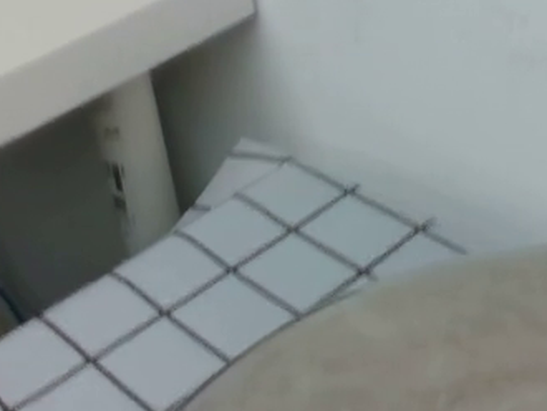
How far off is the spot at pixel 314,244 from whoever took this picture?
That's 46.8 centimetres.
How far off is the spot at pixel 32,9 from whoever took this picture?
That's 54.0 centimetres.
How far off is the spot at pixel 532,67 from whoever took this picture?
That's 44.2 centimetres.
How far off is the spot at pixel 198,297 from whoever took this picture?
That's 44.6 centimetres.
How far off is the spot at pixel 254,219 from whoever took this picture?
That's 48.6 centimetres.
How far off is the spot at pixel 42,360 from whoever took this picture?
That's 42.7 centimetres.
